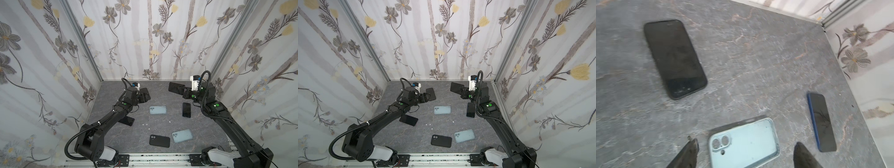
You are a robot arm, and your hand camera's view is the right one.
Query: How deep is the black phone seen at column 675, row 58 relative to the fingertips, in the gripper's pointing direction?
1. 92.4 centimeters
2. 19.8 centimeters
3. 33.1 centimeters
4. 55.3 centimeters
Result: 2
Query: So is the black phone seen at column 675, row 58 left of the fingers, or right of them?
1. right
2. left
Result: 2
